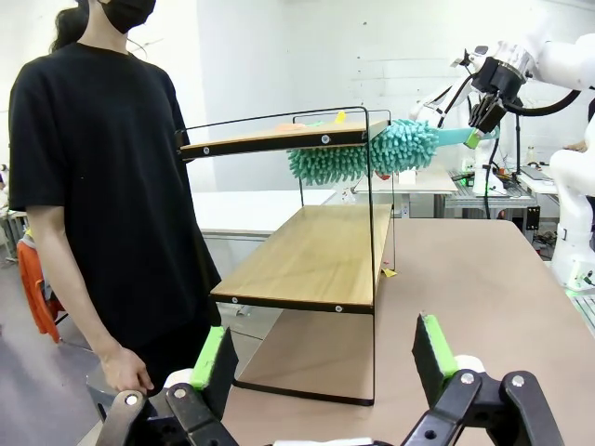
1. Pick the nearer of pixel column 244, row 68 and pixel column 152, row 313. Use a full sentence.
Measured from the camera, the closer of pixel column 244, row 68 and pixel column 152, row 313 is pixel column 152, row 313.
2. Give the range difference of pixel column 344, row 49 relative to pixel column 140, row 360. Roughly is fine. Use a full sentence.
Relative to pixel column 140, row 360, pixel column 344, row 49 is further back by 2.66 metres.
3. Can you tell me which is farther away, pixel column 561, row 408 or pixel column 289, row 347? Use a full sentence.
Measured from the camera, the farther of pixel column 561, row 408 and pixel column 289, row 347 is pixel column 289, row 347.
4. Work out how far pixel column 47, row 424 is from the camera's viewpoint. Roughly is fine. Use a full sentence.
The image puts pixel column 47, row 424 at a depth of 1.20 metres.
